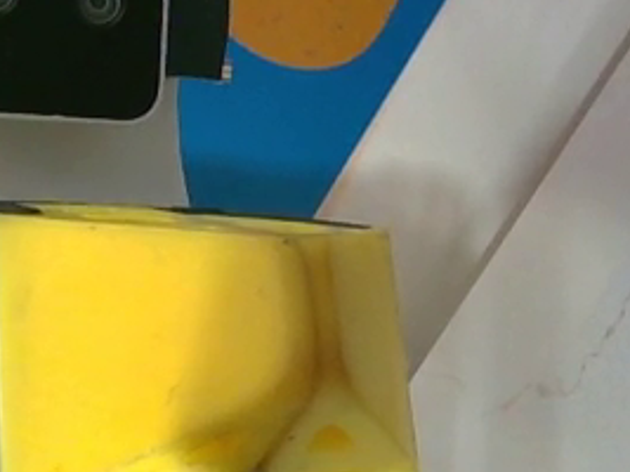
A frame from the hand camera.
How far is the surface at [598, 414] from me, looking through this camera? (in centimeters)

50.2 centimeters

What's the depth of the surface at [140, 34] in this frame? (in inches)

6.6 inches

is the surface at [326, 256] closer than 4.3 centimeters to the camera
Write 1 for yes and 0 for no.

0

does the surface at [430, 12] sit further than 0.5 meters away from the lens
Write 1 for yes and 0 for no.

1

